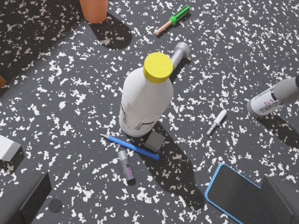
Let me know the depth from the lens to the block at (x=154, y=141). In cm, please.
About 37.1 cm.

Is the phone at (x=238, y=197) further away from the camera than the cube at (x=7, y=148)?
Yes.

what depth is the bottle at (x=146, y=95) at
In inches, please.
About 9.7 in.

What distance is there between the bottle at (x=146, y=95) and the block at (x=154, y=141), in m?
About 0.144 m.

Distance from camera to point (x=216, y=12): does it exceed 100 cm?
No.

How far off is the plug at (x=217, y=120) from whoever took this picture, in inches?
About 16.6 in.

